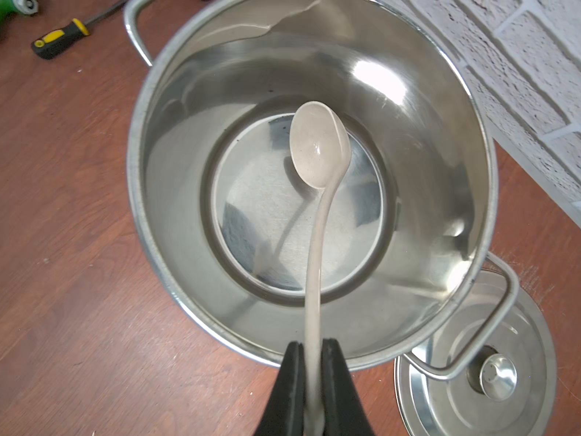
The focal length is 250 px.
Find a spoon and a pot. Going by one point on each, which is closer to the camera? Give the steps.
Spoon: pixel (319, 144), depth ≈ 26.0 cm
Pot: pixel (224, 203), depth ≈ 31.1 cm
Compare the depths: 26.0 < 31.1
Closer: spoon
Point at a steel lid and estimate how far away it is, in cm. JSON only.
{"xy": [495, 402], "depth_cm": 33.9}
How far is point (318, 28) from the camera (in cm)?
22.2
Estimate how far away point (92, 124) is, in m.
0.299
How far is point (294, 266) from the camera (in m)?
0.319
